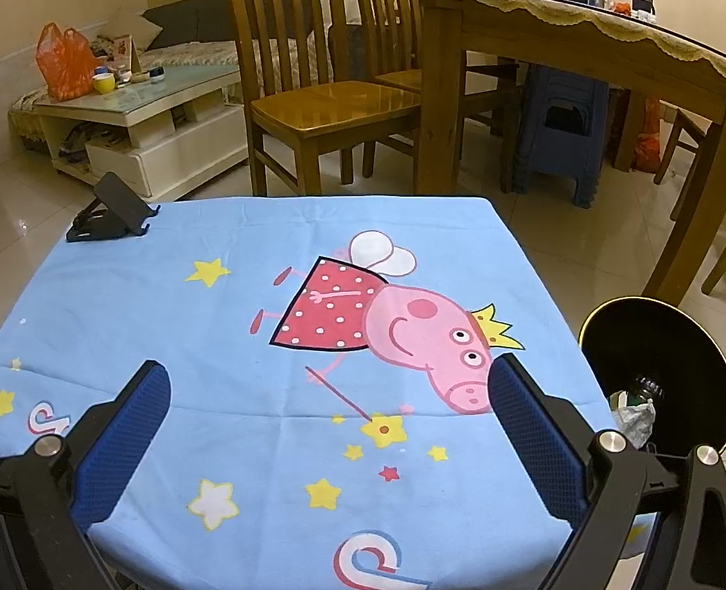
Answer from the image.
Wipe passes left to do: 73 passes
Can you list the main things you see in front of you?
I see a table with a cartoon pig cloth, a black phone-stand-like object, a black bin, wooden chairs, a larger wooden table, stacked blue stools, and a low table with a plastic bag and a yellow cup on it.
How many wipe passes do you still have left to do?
73 passes
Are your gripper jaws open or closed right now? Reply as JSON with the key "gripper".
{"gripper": "open"}
The blue cartoon cloth located at 257,347 is how far from the camera? Report lengths in centimetres. Number only.
34
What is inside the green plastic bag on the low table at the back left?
That bag is orange-red, not green; its contents aren't visible.
